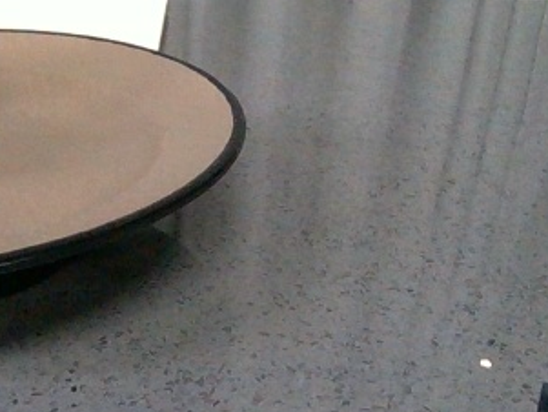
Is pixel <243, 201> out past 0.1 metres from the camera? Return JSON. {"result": true}
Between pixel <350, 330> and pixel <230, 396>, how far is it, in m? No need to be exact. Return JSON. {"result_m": 0.05}
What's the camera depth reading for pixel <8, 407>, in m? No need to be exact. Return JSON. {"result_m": 0.19}
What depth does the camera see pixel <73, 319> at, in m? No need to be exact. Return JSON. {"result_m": 0.23}
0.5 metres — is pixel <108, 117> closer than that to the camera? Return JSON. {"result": true}
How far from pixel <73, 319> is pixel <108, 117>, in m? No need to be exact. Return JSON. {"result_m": 0.10}
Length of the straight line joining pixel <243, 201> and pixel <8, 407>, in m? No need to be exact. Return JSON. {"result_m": 0.15}
